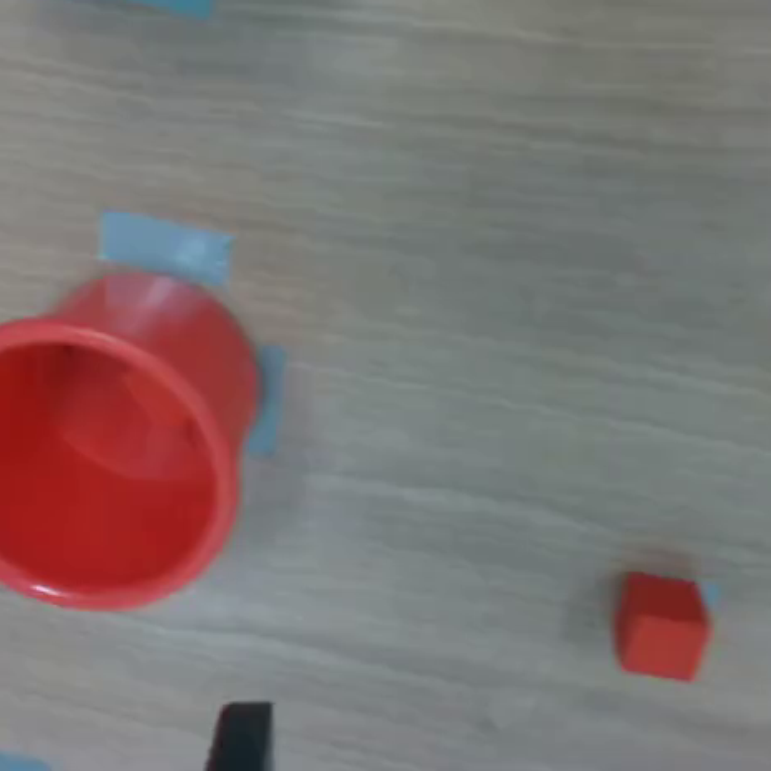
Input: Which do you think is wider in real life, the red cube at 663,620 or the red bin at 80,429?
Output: the red bin
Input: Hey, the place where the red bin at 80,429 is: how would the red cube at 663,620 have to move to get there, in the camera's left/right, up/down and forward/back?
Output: left: 20.3 cm, up: 6.3 cm and forward: 2.0 cm
